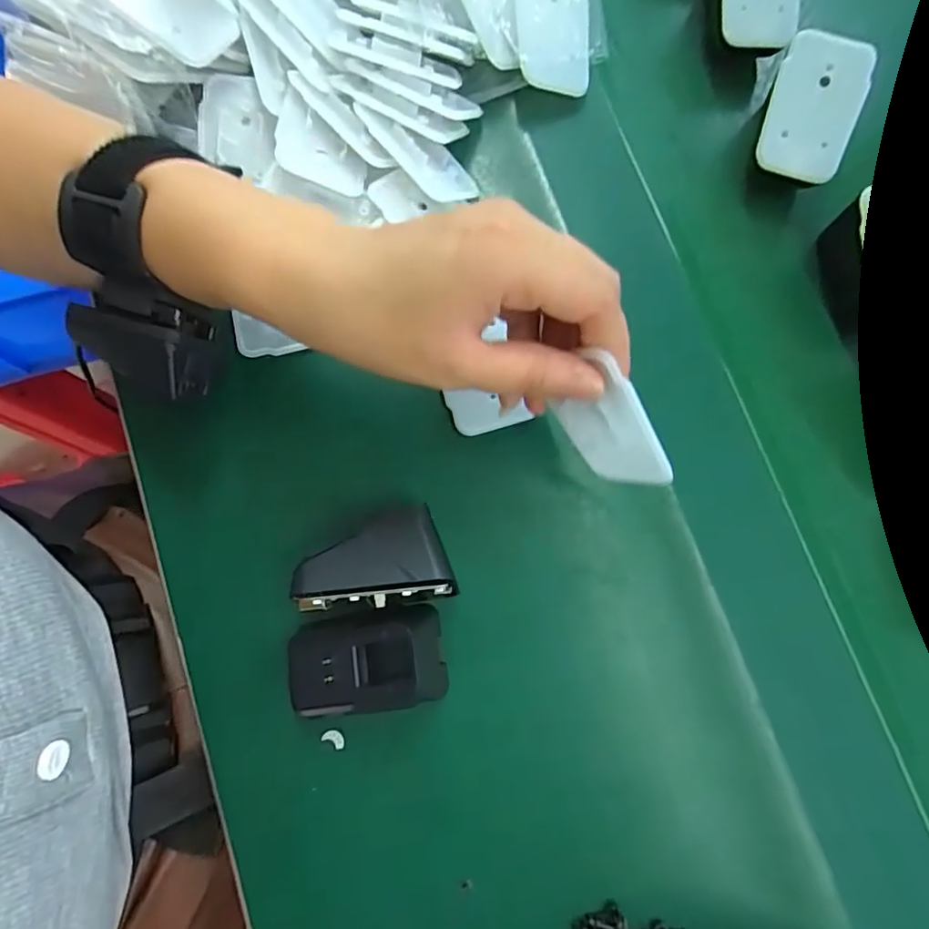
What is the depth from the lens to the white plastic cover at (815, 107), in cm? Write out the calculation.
Opposite edges: (836, 35), (789, 179)
Actual span parallel to the image plane ≈ 7.5 cm
Span in pixels = √((836 - 789)² + (179 - 35)²) = 151 px
Focal length ≈ 570 px
Distance = focal length × actual span / span in pixels = 570 × 7.5 / 151 = 28.3 cm
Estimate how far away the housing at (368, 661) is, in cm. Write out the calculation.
Opposite edges: (288, 675), (442, 651)
Actual span parallel to the image plane ≈ 7.0 cm
Span in pixels = √((442 - 288)² + (675 - 651)²) = 156 px
Distance = focal length × actual span / span in pixels = 570 × 7.0 / 156 = 25.6 cm
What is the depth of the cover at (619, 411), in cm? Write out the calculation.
Opposite edges: (582, 352), (669, 484)
Actual span parallel to the image plane ≈ 6.4 cm
Span in pixels = √((669 - 582)² + (484 - 352)²) = 158 px
Distance = focal length × actual span / span in pixels = 570 × 6.4 / 158 = 23.1 cm
